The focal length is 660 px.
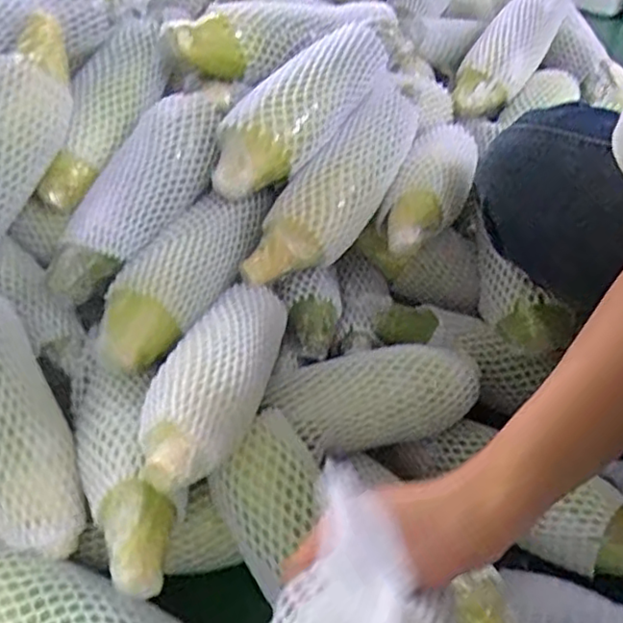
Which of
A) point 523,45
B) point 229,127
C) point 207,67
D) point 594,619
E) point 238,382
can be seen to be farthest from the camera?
point 523,45

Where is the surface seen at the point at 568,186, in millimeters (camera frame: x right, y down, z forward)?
(205, -99, 527)

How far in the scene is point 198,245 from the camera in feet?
1.703

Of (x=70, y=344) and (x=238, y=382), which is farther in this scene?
(x=70, y=344)

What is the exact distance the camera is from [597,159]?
51.6cm

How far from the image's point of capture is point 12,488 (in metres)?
0.425

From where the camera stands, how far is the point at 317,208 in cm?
53.6

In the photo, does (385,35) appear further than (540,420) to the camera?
Yes

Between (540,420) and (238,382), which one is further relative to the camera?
(238,382)

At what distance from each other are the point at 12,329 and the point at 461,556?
342mm

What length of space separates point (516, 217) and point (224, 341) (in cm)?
26.2

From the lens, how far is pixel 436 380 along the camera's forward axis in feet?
1.701

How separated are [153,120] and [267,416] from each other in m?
0.272

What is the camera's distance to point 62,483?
0.439 m

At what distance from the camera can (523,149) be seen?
0.517 metres

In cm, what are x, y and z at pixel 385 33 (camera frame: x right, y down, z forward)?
(6.9, -26.1, 62.0)

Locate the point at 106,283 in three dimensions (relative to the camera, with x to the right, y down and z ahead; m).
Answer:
(-0.162, -0.022, 0.524)

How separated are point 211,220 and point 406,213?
16.4 cm

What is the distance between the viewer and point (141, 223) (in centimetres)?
53.1

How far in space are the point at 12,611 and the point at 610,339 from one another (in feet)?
1.272

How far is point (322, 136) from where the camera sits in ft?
1.862

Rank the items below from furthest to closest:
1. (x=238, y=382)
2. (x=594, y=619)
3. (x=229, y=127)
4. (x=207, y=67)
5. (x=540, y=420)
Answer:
(x=207, y=67)
(x=229, y=127)
(x=594, y=619)
(x=238, y=382)
(x=540, y=420)

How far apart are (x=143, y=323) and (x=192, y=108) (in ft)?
0.672
